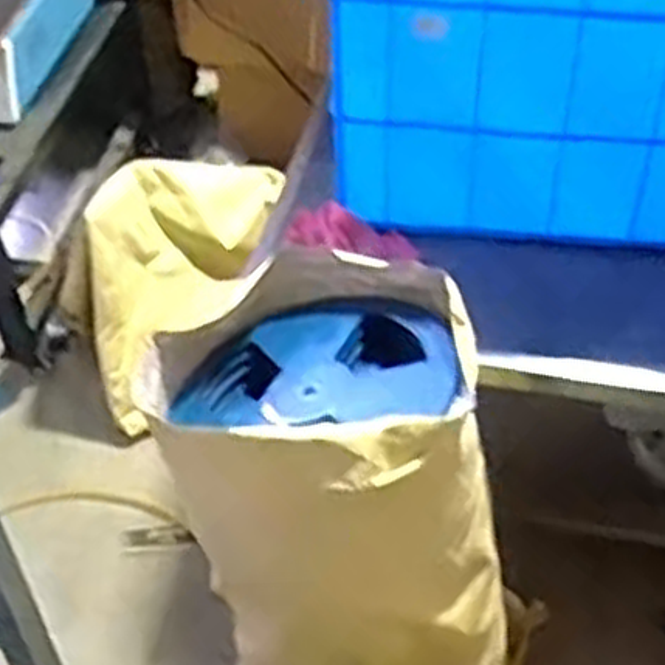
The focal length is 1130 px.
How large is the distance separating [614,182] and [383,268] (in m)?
0.323

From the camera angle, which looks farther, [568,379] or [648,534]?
[648,534]

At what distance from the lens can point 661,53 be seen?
3.975ft

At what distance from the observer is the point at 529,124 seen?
130.3 cm

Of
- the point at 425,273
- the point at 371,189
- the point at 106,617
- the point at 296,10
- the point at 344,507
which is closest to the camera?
the point at 344,507

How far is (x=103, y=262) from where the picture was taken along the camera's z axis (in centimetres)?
165.3

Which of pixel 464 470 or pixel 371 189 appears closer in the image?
pixel 464 470

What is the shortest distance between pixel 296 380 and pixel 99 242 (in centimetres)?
52.8

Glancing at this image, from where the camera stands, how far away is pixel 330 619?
3.813 feet

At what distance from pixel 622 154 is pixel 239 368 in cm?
50.8

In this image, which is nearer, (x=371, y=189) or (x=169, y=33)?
(x=371, y=189)

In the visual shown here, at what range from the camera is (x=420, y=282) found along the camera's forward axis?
1.205 m

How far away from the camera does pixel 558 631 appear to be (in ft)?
4.873

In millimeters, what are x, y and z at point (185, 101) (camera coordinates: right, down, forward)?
(-273, -430, 2119)

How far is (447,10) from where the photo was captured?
1211 millimetres

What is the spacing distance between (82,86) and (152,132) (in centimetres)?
15.8

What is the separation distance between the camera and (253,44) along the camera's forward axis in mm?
1978

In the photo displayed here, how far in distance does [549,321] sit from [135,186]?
0.665 metres

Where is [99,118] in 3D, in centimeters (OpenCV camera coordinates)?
(-41.4, -38.2, 204.2)

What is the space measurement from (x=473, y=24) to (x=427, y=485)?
50.3 cm

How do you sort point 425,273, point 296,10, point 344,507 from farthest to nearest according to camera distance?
point 296,10
point 425,273
point 344,507

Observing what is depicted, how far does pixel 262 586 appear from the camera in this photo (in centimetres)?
117.4

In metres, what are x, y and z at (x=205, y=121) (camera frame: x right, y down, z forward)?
(-0.239, -0.398, 2.145)
